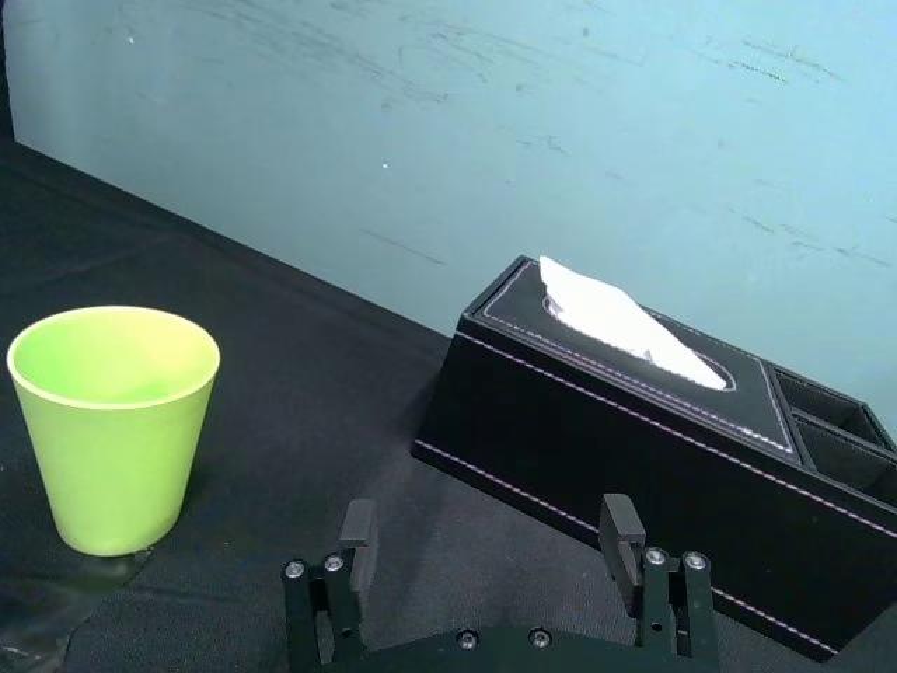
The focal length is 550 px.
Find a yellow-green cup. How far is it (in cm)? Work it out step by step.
Location: (114, 382)
Endpoints: (98, 308), (166, 533)
Size in pixels = √((166 - 98)² + (533 - 308)²) = 235 px
Physical size ≈ 9.3 cm
Distance from the camera = focal length × physical size / size in pixels = 550 × 9.3 / 235 = 21.8 cm
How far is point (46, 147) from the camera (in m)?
0.849
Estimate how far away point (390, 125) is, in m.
0.663
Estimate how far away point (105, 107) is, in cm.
78.7
